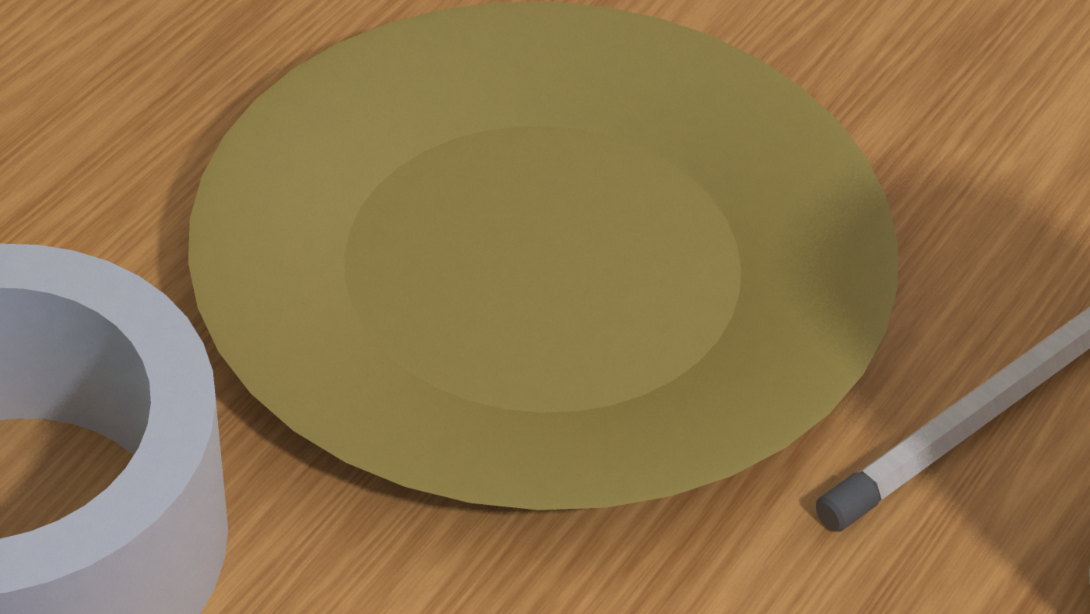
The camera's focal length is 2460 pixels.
depth of the plate near (543, 255)
Tell me briefly. Close to 66.0 cm.
Please determine how far apart point (410, 70) and the plate near (543, 255) are. Answer in a sentence. My estimate is 7.5 cm.
depth from camera for point (703, 59)
Tell me briefly. Around 70.1 cm.
Estimate how far from the lens point (959, 422) is. Tell me briefly. Approximately 61.8 cm.
I'd like the distance from the camera to point (610, 39). Tell me briefly. About 70.7 cm from the camera.
